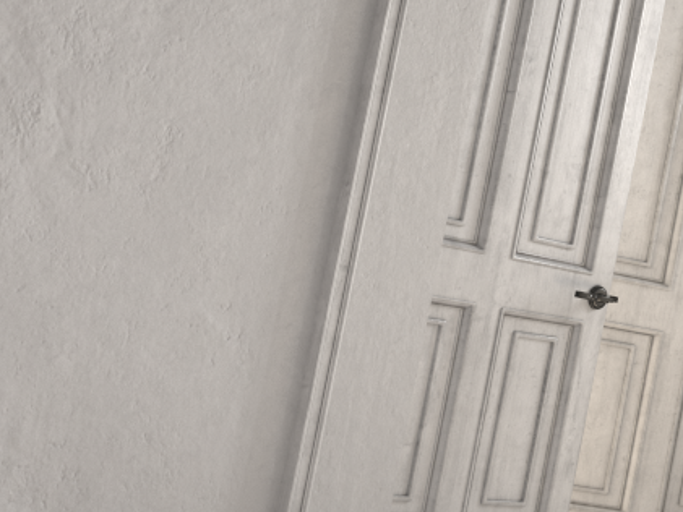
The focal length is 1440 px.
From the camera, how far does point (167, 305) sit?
3809 mm

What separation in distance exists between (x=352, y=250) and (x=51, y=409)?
0.97 meters

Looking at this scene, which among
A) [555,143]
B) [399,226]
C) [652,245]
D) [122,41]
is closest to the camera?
[122,41]

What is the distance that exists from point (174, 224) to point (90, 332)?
353 millimetres

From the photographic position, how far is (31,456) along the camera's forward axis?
3642 mm

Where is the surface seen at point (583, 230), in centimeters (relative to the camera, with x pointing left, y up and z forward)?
(-80, 8, 473)

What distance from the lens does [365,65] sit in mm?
4068

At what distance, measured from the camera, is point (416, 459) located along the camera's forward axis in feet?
14.5

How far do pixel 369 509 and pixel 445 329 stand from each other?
1.92ft

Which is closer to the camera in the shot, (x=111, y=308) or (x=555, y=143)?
(x=111, y=308)

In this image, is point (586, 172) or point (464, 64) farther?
point (586, 172)

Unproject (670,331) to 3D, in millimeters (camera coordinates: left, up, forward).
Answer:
(-1227, -281, 5318)

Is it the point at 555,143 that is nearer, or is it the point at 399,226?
the point at 399,226

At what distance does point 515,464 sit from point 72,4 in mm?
2113

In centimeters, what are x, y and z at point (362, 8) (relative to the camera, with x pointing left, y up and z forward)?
(-6, 70, 404)

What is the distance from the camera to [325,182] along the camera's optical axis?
159 inches

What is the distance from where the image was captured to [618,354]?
5299 millimetres

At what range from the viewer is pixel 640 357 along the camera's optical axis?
5.32 metres

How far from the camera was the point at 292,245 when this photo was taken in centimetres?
401

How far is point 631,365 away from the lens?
530 centimetres

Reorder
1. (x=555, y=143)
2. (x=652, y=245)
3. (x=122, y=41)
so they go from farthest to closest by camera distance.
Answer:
(x=652, y=245) > (x=555, y=143) > (x=122, y=41)

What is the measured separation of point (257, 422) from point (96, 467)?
0.48 m

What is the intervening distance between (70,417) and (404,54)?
139cm
